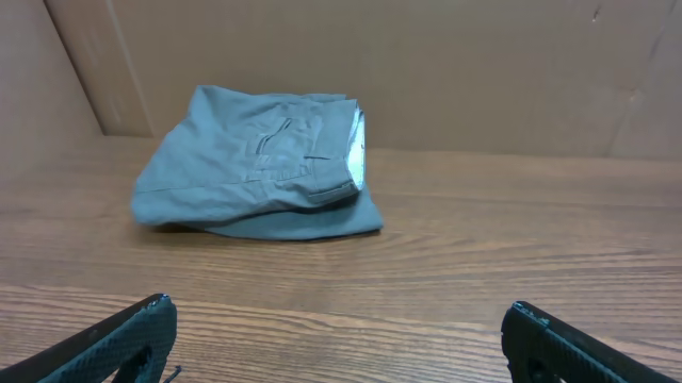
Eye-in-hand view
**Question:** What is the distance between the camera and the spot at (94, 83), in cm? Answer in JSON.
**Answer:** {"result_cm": 60.5}

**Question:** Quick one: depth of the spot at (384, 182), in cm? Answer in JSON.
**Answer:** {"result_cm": 50.2}

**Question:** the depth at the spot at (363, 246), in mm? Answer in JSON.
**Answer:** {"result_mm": 377}

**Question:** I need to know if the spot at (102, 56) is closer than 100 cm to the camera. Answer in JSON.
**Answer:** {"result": true}

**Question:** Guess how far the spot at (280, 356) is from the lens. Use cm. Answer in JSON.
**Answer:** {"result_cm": 26.4}

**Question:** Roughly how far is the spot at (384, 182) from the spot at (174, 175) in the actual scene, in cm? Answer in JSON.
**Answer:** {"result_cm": 27.5}

